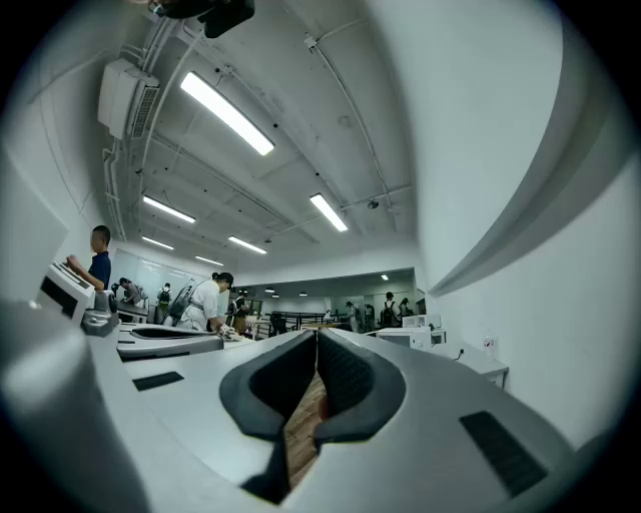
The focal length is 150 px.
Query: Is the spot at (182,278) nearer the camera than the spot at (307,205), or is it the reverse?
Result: The spot at (307,205).
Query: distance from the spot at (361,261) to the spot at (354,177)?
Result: About 2.21 m.
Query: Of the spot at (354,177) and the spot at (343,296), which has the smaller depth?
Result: The spot at (354,177).
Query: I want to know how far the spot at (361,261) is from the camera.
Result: About 3.95 m.
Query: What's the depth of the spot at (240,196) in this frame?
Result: About 3.12 m.
